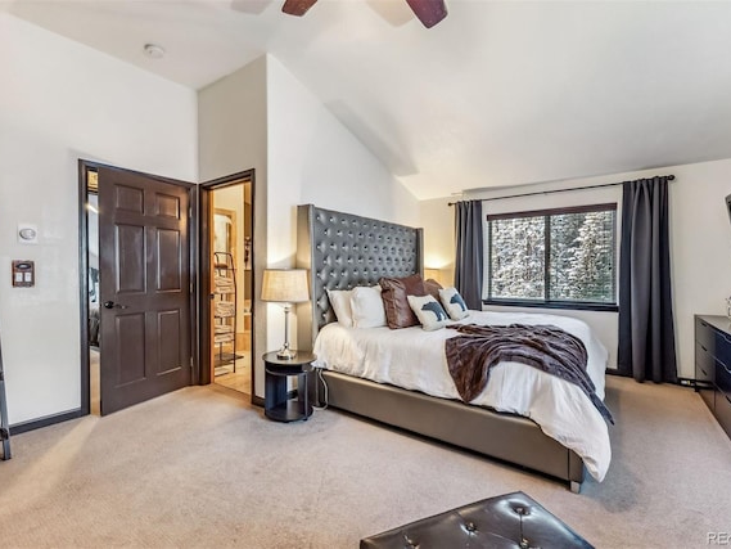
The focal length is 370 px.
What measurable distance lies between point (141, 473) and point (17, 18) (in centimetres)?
350

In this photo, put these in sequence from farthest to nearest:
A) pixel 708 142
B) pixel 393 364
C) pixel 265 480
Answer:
pixel 708 142 → pixel 393 364 → pixel 265 480

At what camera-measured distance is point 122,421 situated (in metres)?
3.17

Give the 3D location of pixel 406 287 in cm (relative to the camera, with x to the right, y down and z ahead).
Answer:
(43, 13, 378)

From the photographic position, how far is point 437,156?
4524mm

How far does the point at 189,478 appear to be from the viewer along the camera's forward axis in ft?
7.50

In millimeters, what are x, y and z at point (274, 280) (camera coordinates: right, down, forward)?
(-761, 54, 3144)

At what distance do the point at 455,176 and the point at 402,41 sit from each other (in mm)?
2190

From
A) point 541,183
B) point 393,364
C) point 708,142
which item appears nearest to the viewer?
point 393,364

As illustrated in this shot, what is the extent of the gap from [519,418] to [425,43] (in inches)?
115

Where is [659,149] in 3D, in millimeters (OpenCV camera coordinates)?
(3061, -1295, 3743)

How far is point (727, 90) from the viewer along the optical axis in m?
2.93

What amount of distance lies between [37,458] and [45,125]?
2.51 meters

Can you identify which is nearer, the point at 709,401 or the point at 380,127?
the point at 709,401

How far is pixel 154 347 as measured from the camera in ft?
12.2

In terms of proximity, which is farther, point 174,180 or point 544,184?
point 544,184

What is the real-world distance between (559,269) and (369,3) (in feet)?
12.4

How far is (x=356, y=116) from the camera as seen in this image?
4171 mm

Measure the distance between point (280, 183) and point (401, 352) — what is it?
1943 mm

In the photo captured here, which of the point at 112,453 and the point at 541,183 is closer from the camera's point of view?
the point at 112,453

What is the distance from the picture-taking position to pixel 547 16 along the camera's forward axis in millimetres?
2613

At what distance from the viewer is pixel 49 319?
10.2 feet

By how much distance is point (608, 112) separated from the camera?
3.35m
